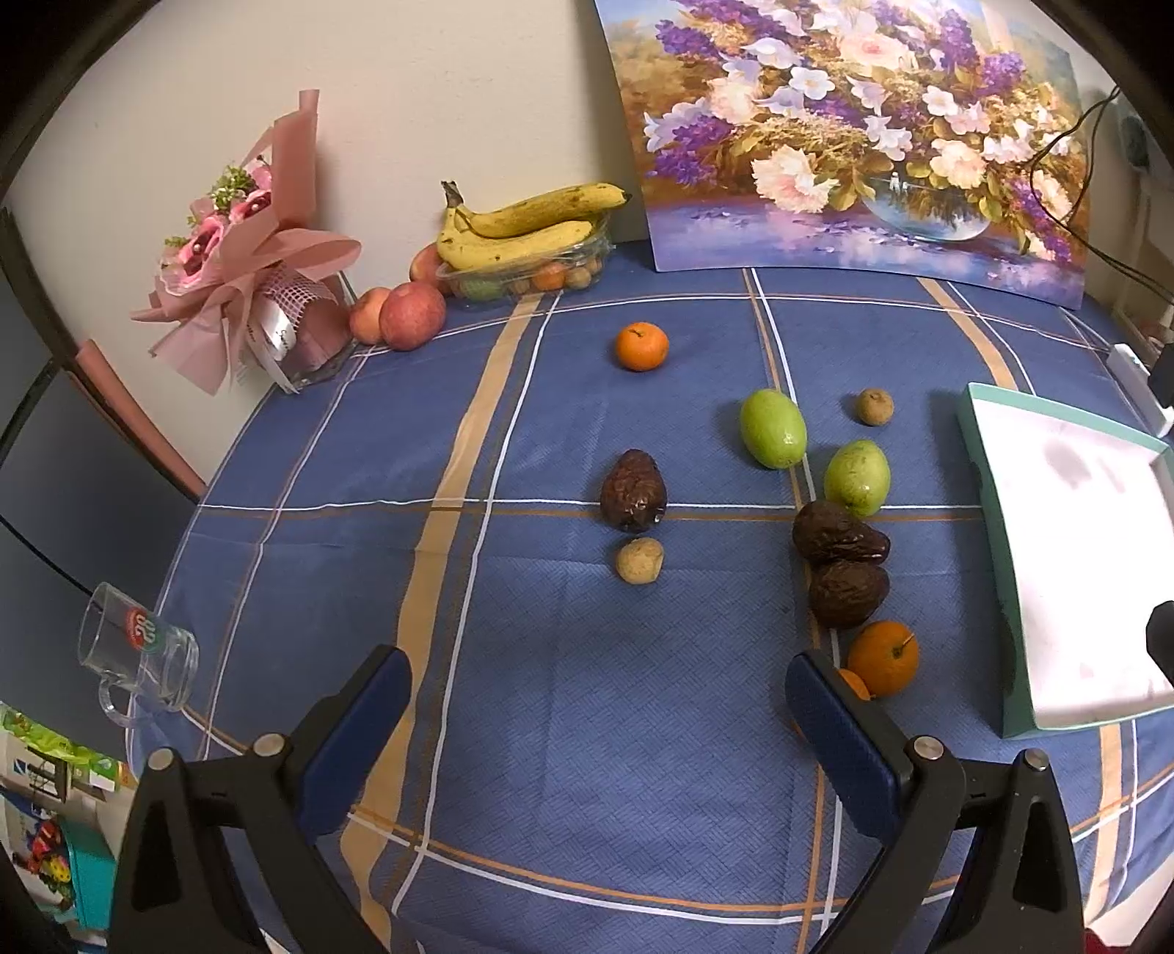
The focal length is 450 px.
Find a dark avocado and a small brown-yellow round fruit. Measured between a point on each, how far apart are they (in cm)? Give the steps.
Dark avocado: pixel (825, 534), depth ≈ 19.9 cm
Small brown-yellow round fruit: pixel (637, 564), depth ≈ 22.4 cm
Offset in the image plane ≈ 9.2 cm
Depth offset = 22.4 - 19.9 = 2.5 cm
Distance = √(offset in the image plane² + depth offset²) = √(9.2² + 2.5²) = 9.5 cm
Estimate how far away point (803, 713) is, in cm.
9.4
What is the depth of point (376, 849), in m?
0.175
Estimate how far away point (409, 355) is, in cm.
43.4
